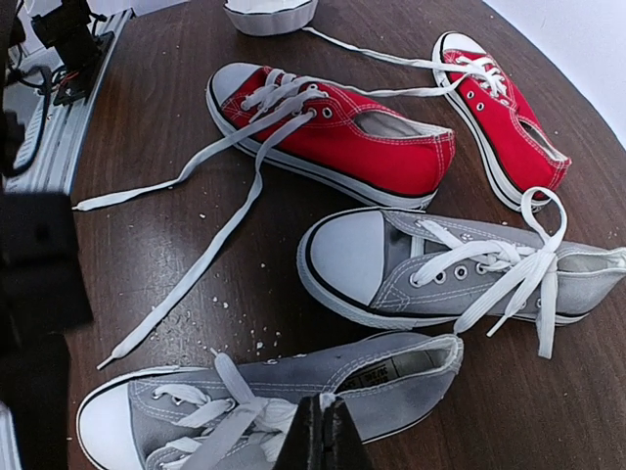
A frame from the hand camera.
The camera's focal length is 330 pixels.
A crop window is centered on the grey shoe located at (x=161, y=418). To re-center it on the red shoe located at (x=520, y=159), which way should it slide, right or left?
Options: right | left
right
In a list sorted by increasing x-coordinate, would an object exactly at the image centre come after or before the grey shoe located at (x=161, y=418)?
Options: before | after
after
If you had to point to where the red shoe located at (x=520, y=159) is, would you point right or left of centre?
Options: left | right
right
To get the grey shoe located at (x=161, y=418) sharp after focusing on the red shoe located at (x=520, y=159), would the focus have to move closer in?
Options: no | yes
yes
